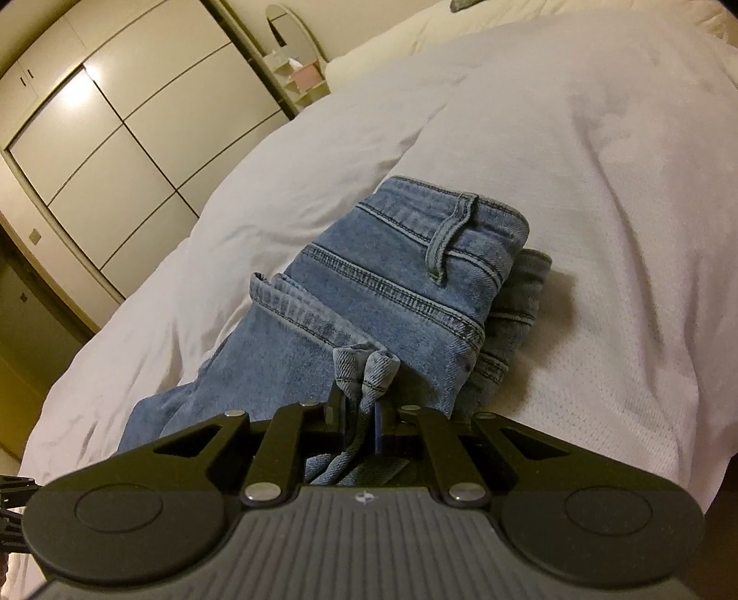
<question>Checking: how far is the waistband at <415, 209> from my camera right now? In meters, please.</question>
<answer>0.164 m or so.</answer>
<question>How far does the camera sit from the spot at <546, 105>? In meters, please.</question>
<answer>0.217 m.</answer>
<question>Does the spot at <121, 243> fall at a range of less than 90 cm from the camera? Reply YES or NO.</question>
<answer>NO</answer>
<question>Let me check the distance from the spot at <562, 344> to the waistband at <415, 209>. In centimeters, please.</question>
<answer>Best guess: 9.5 cm.</answer>
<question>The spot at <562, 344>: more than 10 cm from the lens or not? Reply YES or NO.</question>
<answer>YES</answer>
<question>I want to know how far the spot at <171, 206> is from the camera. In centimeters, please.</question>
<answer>I'd say 169.0 cm.</answer>
